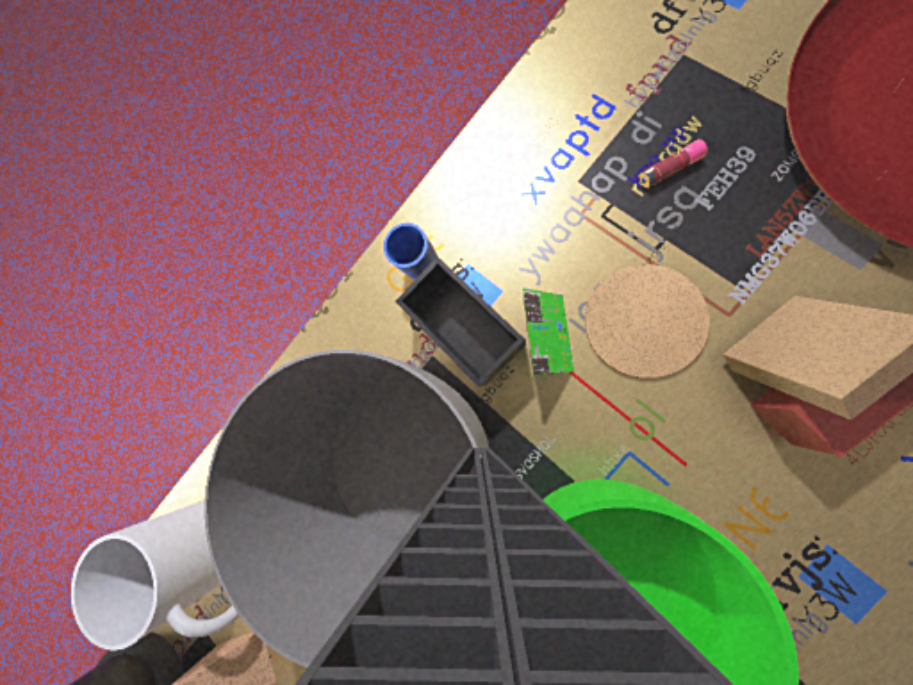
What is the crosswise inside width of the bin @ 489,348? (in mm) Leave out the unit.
42

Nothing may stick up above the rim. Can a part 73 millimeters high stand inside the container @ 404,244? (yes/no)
no

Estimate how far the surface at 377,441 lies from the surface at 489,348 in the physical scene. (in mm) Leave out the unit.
131

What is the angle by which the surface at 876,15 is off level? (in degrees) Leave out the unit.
17

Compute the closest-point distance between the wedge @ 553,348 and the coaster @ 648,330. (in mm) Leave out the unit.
14

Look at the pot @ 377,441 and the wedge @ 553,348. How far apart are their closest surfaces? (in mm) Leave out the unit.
53

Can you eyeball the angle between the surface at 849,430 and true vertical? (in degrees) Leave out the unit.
90

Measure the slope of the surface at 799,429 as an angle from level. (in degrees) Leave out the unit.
89

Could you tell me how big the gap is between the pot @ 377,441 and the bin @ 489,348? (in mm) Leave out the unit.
14

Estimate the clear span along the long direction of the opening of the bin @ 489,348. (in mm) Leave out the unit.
88

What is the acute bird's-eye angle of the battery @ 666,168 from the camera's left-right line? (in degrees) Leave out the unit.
27

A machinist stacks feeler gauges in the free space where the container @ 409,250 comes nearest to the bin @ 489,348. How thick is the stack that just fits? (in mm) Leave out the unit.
8

